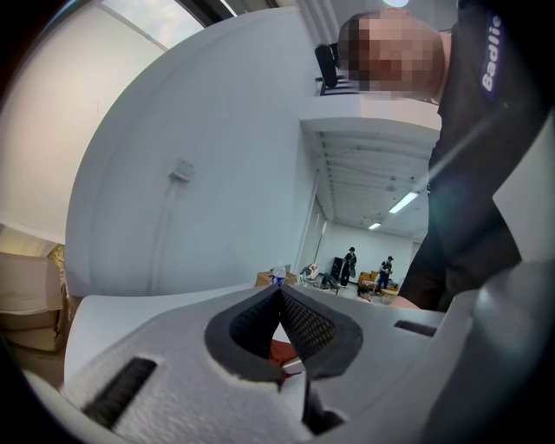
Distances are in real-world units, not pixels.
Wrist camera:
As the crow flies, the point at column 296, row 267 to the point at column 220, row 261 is 158 centimetres.
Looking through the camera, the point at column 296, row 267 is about 209 centimetres away.
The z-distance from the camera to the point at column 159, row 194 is 40 centimetres.
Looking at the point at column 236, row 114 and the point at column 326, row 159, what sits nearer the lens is the point at column 236, row 114.
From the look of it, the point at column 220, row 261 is 74 centimetres from the camera.
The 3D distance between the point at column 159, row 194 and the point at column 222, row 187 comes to 32 centimetres.
